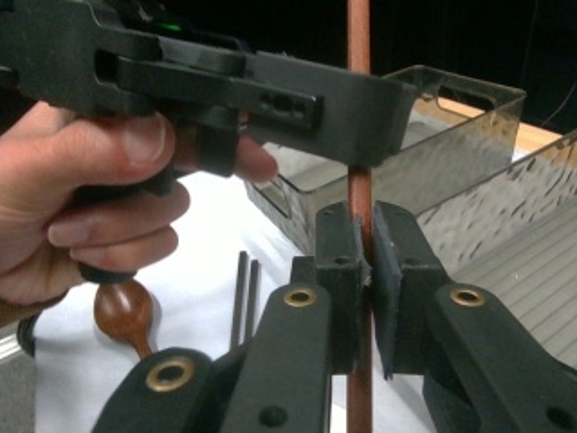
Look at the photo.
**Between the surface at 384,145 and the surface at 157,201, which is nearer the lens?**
the surface at 384,145

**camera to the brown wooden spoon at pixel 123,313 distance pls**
0.309 meters

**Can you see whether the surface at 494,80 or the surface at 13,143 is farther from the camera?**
the surface at 494,80

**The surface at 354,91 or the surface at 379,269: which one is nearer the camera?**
the surface at 379,269

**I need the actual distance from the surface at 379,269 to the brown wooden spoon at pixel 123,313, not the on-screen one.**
0.272 meters

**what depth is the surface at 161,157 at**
0.135 meters

